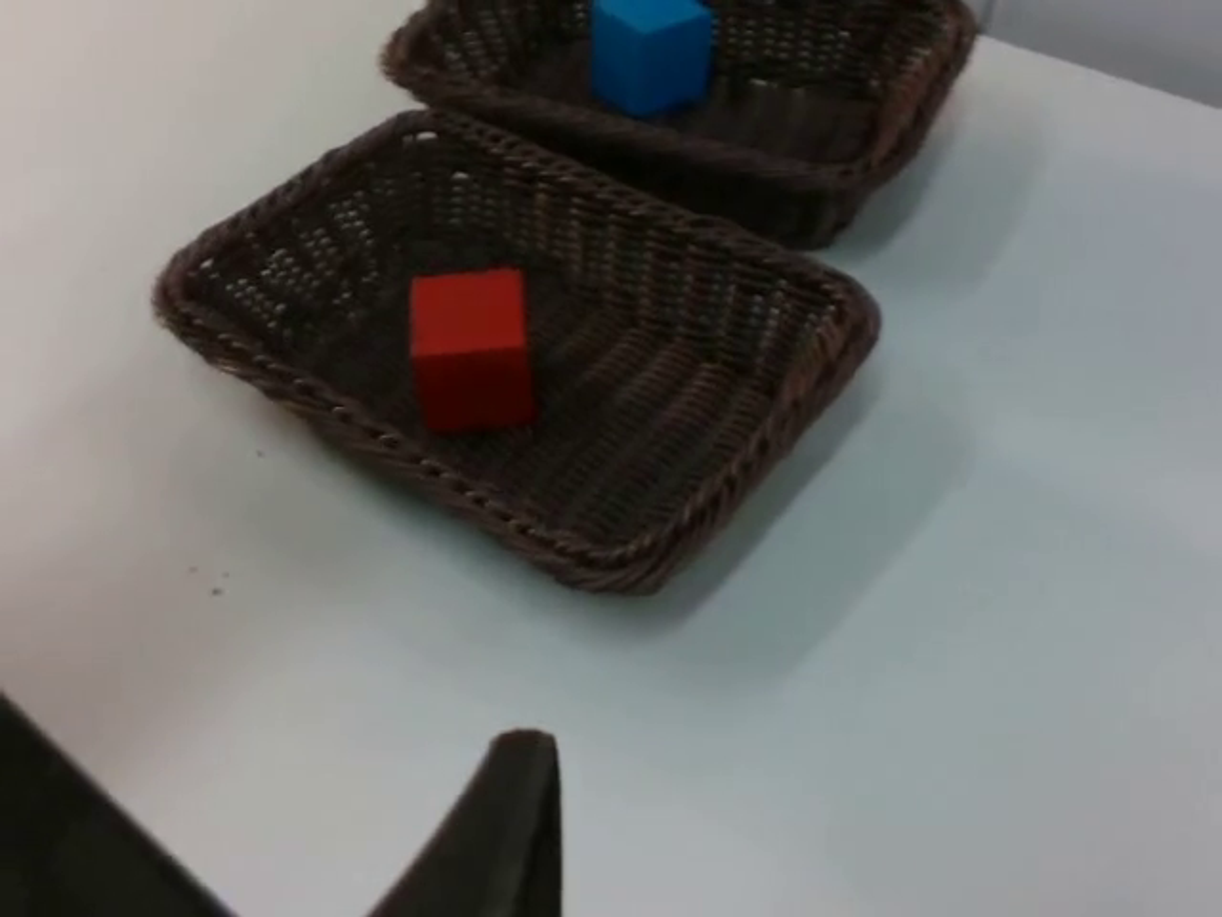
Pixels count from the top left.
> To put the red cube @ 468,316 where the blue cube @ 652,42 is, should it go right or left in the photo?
right
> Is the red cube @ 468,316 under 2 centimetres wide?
no
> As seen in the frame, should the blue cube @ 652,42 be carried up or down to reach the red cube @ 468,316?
down
